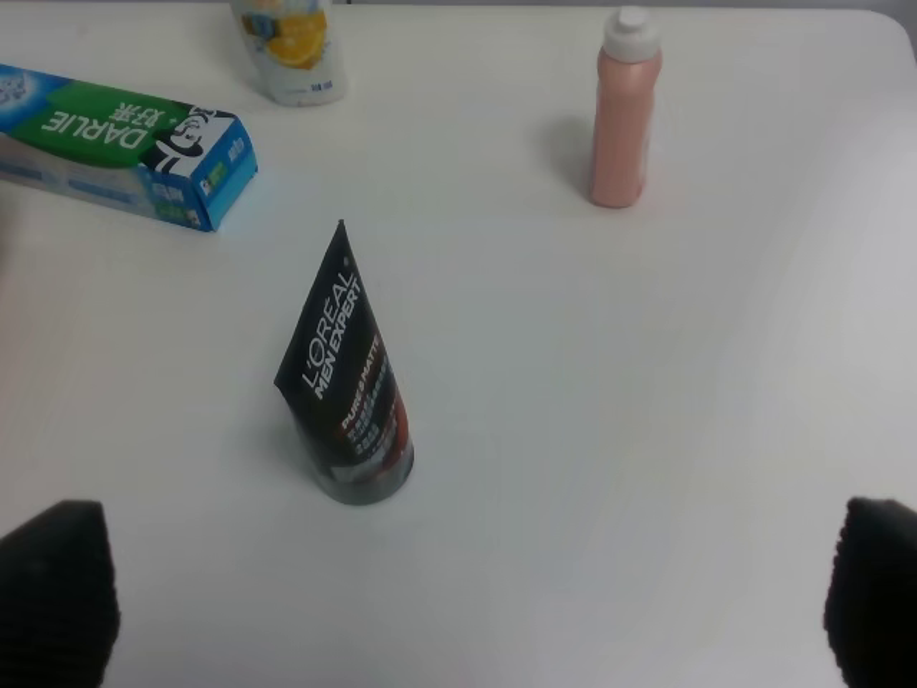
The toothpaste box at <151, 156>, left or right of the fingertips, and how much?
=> Should be 0.173 meters to the left.
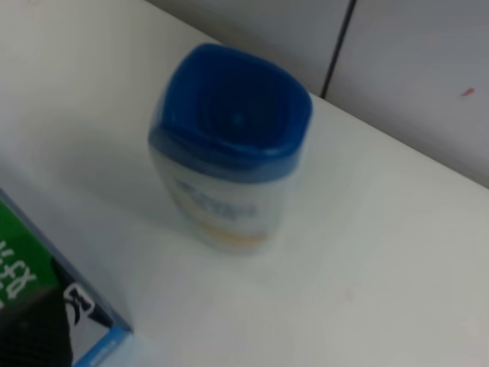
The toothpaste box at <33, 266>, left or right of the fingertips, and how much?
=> Should be 0.116 meters to the left.
